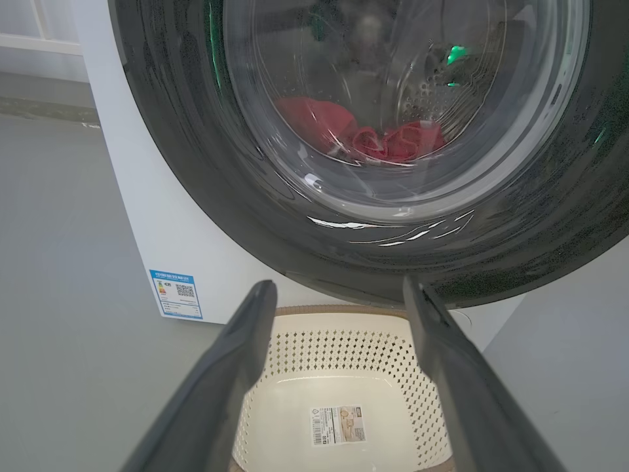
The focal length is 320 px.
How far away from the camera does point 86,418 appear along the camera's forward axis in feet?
1.419

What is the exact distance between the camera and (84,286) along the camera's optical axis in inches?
23.25

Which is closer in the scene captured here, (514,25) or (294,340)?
(514,25)

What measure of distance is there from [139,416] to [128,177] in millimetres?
311

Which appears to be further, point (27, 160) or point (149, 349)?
point (27, 160)

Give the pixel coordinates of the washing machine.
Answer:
(128,197)

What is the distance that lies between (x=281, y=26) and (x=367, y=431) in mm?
503

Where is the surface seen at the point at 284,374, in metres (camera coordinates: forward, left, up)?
(0.491, 0.043, -0.209)

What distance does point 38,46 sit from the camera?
84.8cm

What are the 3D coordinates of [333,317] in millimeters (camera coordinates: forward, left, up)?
(451, -27, -115)

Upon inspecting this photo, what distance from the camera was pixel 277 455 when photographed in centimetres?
41.4

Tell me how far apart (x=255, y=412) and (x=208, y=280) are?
0.194 meters

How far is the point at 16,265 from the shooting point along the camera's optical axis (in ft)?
2.008

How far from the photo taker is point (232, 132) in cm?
32.5

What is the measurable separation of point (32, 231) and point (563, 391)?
1.042 meters

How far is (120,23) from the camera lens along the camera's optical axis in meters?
0.259

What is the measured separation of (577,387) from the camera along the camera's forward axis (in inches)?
19.89

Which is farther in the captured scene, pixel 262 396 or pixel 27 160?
pixel 27 160
